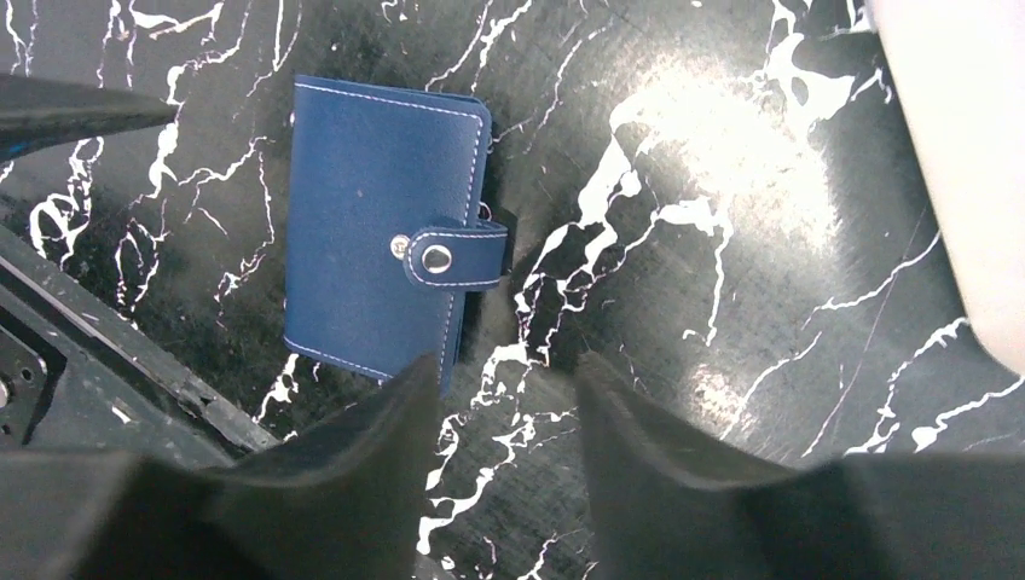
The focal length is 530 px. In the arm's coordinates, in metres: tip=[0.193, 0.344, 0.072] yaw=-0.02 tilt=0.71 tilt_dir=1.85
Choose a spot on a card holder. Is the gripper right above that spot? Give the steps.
Card holder: pixel (393, 250)
Where the gripper would land: (526, 312)
Offset right in the picture ≈ -0.044 m
Offset up in the picture ≈ 0.025 m
Picture right, in the arm's axes = (cos(yaw), sin(yaw)) = (cos(-0.02), sin(-0.02)) = (1.000, -0.020)
Picture up, in the arm's axes = (-sin(yaw), cos(yaw)) = (0.020, 1.000)
Move = offset right × picture right + offset up × picture up = -0.044 × (1.000, -0.020) + 0.025 × (0.020, 1.000) = (-0.043, 0.026) m
Goal = tip + move = (0.193, 0.344) + (-0.043, 0.026) = (0.150, 0.370) m
Distance to move = √((-0.043)² + 0.026²) = 0.050 m
Lined up (within 0.02 m)? 0.050 ≥ 0.02, so no
